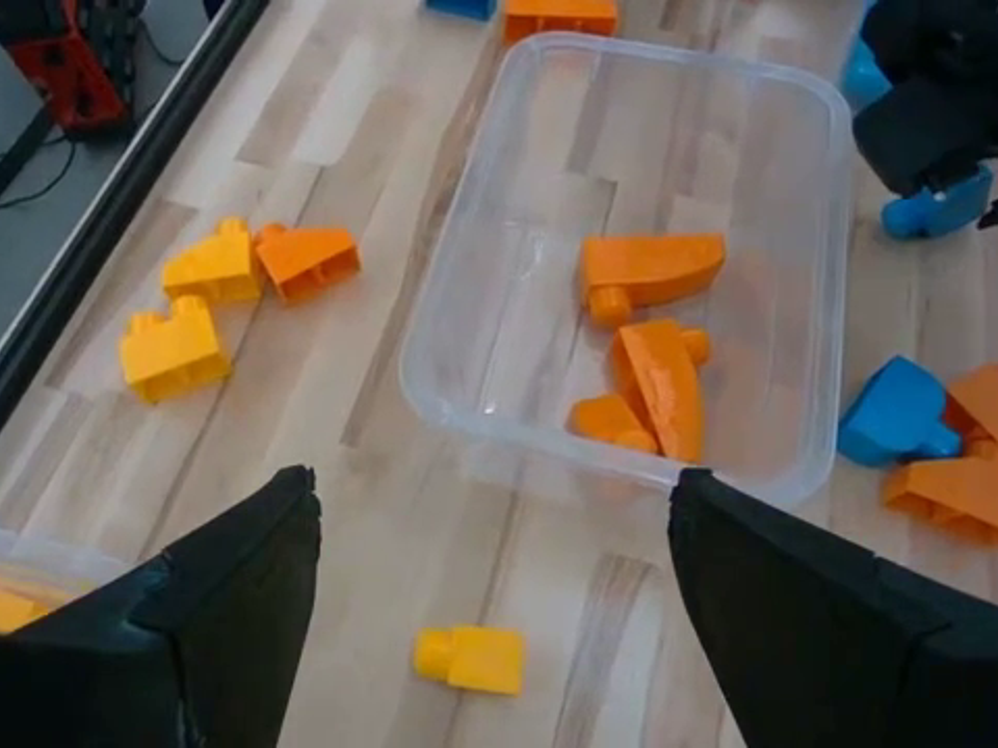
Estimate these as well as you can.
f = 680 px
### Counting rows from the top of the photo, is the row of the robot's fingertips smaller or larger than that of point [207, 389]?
larger

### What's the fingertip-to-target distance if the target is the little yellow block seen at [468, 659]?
27.9cm

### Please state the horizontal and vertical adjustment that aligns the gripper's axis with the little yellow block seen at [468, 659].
right 0.6cm; down 20.6cm

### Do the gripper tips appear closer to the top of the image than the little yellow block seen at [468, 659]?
yes

